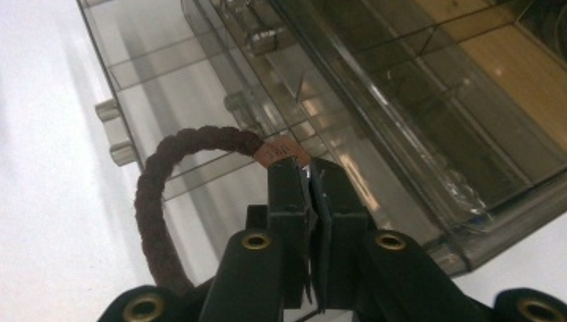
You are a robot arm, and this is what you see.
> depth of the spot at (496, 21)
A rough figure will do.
Close to 17 centimeters.
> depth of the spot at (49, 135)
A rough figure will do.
Close to 20 centimeters.
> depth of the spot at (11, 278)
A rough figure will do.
Close to 16 centimeters.
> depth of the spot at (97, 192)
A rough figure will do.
Close to 19 centimeters.
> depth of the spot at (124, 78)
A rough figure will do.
Close to 23 centimeters.
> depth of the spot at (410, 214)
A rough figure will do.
Close to 10 centimeters.
